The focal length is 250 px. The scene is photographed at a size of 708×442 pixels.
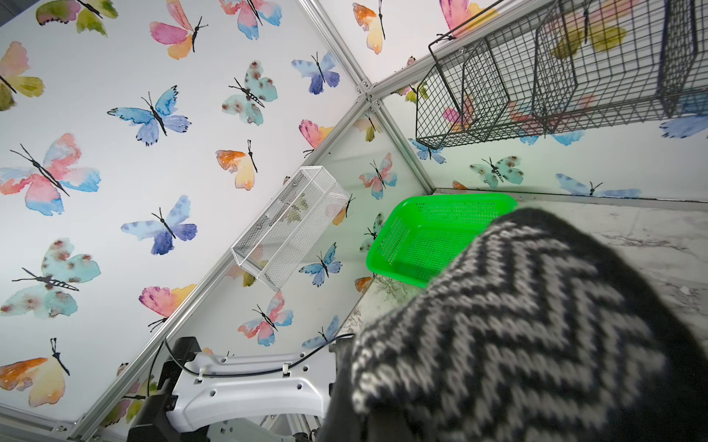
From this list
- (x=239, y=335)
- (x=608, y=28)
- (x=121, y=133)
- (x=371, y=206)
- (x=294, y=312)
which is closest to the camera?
(x=608, y=28)

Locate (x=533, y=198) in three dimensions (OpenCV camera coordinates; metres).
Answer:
(0.456, -0.051, 0.636)

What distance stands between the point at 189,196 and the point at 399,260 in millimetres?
598

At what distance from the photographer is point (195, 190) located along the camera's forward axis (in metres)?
0.607

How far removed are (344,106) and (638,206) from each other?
70.8cm

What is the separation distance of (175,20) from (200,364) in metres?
0.666

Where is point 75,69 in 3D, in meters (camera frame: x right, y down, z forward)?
(-0.553, -0.275, 0.485)

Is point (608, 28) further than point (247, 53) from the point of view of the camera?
No

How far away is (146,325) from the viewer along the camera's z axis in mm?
578

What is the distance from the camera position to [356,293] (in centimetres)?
86.4

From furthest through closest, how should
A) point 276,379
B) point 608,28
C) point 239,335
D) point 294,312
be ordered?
1. point 294,312
2. point 239,335
3. point 608,28
4. point 276,379

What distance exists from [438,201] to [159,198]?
0.706 m

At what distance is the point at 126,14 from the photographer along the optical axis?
510 mm

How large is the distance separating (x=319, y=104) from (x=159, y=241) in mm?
526

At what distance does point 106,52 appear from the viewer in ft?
1.650

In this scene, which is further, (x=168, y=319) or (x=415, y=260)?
(x=415, y=260)

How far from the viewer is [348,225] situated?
0.823 metres

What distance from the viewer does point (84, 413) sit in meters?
0.524

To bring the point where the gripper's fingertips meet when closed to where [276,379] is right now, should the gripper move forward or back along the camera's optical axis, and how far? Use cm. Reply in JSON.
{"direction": "forward", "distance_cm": 17.5}

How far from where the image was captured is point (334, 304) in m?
0.827

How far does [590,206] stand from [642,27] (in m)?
0.316

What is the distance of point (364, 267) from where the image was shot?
0.870 metres

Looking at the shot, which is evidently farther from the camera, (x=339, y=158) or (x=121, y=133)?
(x=339, y=158)

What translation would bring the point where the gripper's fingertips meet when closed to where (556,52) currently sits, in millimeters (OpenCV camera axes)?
(326, -305, 306)

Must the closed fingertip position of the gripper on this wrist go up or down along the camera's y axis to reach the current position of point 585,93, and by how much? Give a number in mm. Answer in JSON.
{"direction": "up", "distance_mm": 252}

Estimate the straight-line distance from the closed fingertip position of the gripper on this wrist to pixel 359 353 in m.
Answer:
0.020

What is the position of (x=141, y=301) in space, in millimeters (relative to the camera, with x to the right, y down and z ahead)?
(-497, 176, 570)
